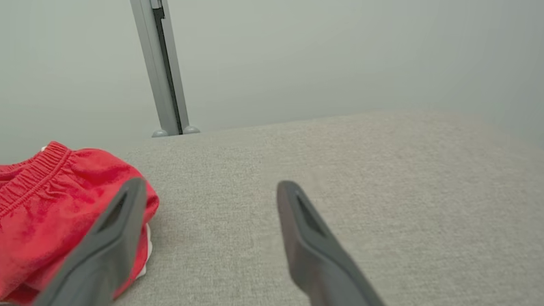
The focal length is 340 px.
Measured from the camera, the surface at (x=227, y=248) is 239 mm away.
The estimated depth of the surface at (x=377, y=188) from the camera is 302 mm.
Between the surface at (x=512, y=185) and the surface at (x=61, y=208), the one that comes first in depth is the surface at (x=61, y=208).
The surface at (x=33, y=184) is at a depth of 199 mm.
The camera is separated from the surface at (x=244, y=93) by 703 mm.
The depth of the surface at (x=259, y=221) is 264 mm.
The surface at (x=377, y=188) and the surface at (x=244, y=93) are 454 mm apart.
